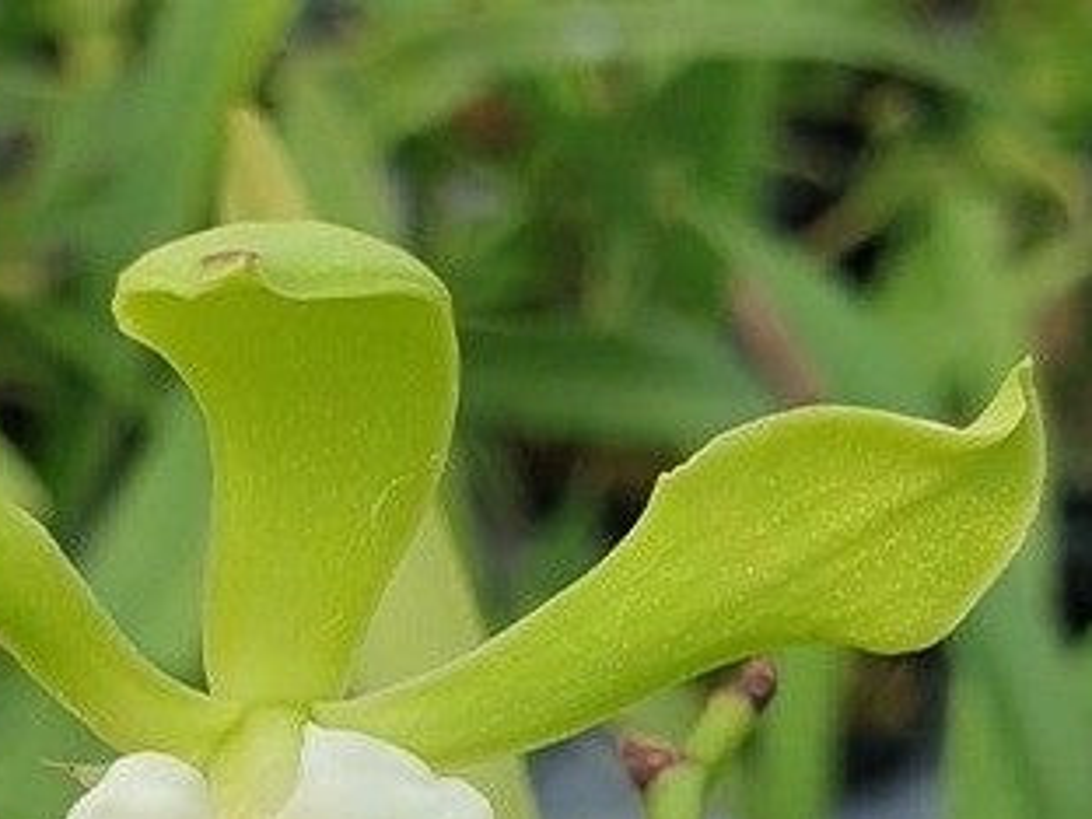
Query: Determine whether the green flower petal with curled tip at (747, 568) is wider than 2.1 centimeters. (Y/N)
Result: N
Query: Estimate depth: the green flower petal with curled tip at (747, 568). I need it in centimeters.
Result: 19.0 centimeters or so.
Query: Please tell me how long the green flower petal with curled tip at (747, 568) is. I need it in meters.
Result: Estimated 0.034 meters.
